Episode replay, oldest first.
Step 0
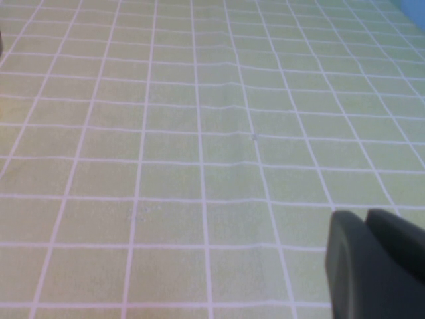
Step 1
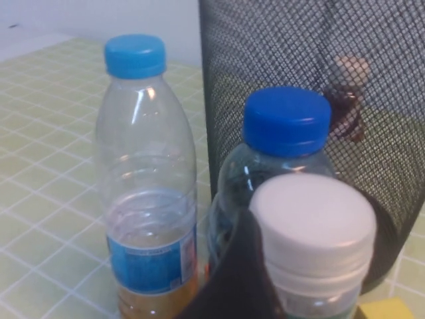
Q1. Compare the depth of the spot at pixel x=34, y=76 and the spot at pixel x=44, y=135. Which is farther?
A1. The spot at pixel x=34, y=76

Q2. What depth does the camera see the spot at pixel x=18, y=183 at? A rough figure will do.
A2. Approximately 47 centimetres

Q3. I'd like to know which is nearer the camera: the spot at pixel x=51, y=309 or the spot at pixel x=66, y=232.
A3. The spot at pixel x=51, y=309

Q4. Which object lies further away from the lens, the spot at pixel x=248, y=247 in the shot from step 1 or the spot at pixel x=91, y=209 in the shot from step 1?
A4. The spot at pixel x=91, y=209 in the shot from step 1

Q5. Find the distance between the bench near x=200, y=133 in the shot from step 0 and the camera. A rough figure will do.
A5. Approximately 41 centimetres

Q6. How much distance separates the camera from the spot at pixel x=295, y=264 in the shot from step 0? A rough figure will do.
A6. Approximately 30 centimetres

